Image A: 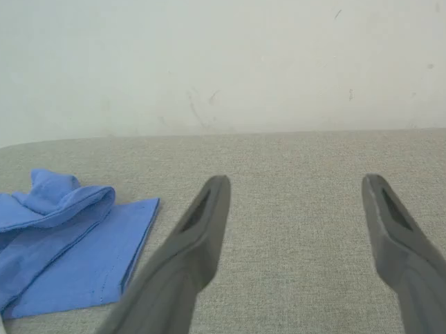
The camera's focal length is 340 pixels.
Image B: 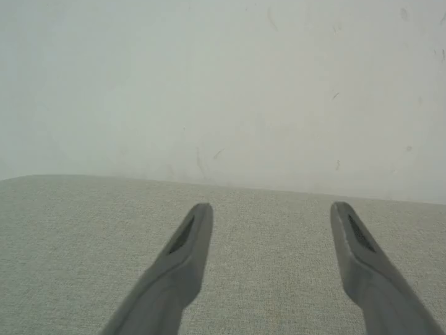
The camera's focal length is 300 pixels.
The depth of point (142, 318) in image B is 0.067 meters.
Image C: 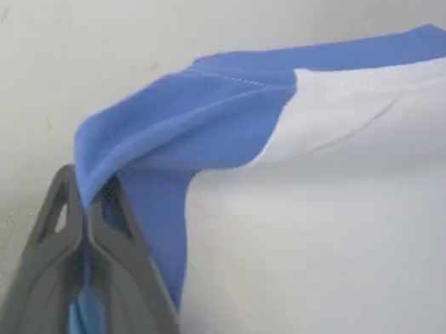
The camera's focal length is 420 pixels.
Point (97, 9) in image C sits 0.355 meters from the camera.
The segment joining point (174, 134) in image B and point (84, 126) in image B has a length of 0.167 meters.
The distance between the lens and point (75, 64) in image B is 0.554 meters.
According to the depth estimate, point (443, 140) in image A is 0.360 meters from the camera.
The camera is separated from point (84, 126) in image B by 0.608 meters.
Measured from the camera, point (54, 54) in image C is 0.361 meters away.
